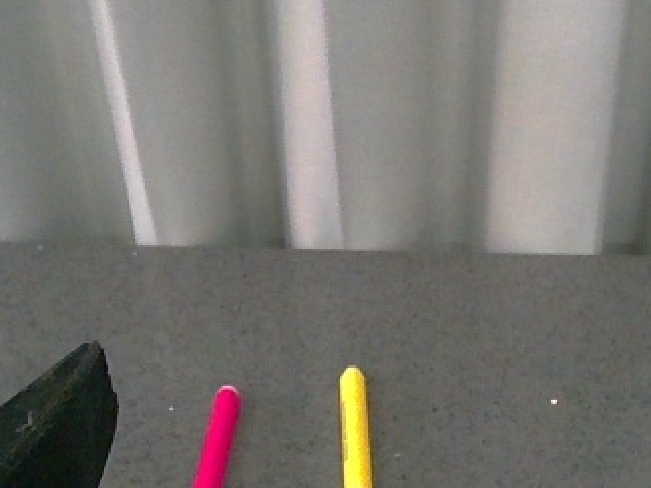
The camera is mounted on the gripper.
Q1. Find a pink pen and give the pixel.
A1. (203, 486)

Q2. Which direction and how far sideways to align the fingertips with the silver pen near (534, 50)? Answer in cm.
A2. The camera can't see the silver pen from here.

